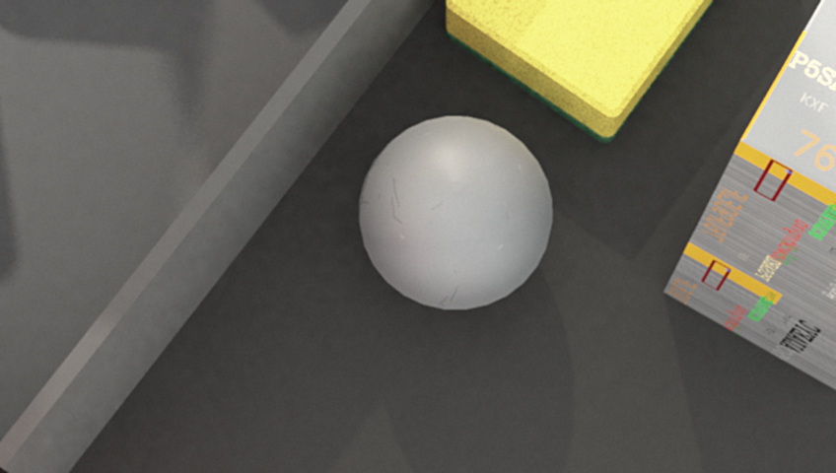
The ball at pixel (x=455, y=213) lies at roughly 641 millimeters from the camera.
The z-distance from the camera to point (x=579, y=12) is 692 millimeters.
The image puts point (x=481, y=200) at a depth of 642 millimeters.
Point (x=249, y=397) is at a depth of 693 millimeters.
